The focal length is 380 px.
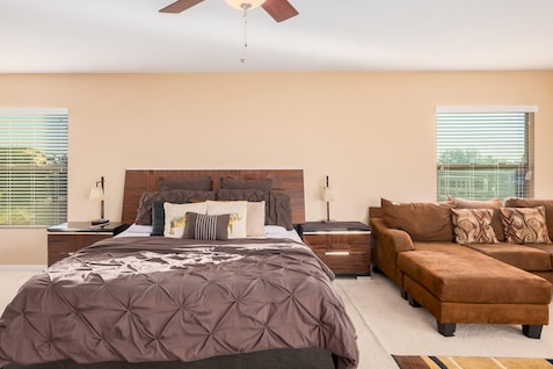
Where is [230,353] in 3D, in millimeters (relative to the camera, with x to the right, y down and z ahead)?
(-283, 1000, 2294)

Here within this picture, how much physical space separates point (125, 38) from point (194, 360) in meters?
2.75

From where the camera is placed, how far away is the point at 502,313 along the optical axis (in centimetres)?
311

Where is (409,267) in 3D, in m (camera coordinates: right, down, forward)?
(1.23, 0.77, 3.69)

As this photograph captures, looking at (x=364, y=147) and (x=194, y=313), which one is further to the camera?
(x=364, y=147)

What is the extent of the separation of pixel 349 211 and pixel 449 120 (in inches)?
68.7

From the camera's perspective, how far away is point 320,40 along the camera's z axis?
11.4ft

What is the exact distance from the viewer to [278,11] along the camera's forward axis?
2.18 metres

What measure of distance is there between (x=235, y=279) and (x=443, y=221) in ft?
9.60

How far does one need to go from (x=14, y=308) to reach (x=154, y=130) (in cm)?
283

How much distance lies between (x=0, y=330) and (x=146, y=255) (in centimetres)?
101

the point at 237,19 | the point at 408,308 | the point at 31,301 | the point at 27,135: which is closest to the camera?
the point at 31,301

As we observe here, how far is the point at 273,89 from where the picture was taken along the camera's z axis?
4.74m

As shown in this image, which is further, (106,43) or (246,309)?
(106,43)

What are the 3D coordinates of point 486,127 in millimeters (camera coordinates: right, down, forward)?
(2669, -748, 5019)

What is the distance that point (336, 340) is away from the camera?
2333mm

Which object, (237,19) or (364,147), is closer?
(237,19)

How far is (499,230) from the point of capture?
4438mm

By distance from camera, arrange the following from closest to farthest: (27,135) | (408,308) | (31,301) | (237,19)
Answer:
(31,301)
(237,19)
(408,308)
(27,135)

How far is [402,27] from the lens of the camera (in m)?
3.22

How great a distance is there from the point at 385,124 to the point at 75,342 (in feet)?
13.4

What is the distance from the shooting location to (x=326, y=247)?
441 centimetres

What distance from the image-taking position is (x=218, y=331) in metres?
2.29
